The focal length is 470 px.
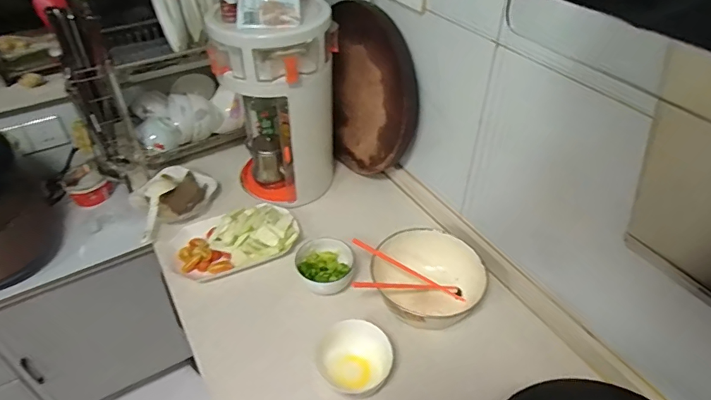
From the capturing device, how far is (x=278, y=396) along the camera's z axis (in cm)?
78.0

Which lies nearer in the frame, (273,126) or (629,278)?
(629,278)

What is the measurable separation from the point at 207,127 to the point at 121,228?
313 millimetres

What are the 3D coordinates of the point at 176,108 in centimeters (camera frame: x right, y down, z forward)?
(-43.4, -22.2, 111.1)

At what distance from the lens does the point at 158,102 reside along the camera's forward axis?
1.180m

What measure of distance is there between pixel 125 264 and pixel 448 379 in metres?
0.752

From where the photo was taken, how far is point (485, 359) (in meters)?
0.898

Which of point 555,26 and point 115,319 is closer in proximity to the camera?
point 555,26

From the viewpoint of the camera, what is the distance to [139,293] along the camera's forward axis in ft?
3.744

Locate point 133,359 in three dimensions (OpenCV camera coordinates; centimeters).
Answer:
(-58.9, 42.2, 123.3)

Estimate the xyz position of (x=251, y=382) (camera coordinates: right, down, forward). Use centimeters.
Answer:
(-17.7, 31.0, 80.1)

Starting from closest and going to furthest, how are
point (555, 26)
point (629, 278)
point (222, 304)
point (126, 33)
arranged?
point (555, 26)
point (629, 278)
point (222, 304)
point (126, 33)

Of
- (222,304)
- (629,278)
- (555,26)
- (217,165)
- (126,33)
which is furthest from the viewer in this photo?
(217,165)

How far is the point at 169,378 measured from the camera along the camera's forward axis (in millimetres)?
1474

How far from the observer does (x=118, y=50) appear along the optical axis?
1.082m

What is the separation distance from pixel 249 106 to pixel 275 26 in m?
0.278

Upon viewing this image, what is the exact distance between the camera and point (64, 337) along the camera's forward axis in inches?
43.28

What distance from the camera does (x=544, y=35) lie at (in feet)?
2.179

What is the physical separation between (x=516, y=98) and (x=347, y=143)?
1.450 feet

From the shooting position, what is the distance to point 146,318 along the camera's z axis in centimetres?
119.1

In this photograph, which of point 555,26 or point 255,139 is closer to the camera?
point 555,26

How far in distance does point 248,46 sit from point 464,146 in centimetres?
50.6

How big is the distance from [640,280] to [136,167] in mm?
1067
